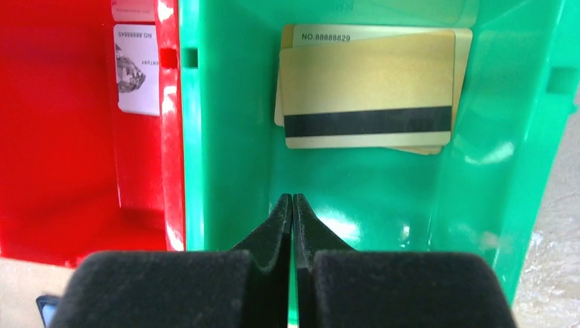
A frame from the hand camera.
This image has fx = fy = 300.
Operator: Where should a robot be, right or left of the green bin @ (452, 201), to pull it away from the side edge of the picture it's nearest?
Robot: Left
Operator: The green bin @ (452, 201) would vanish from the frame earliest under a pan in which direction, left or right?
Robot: Left
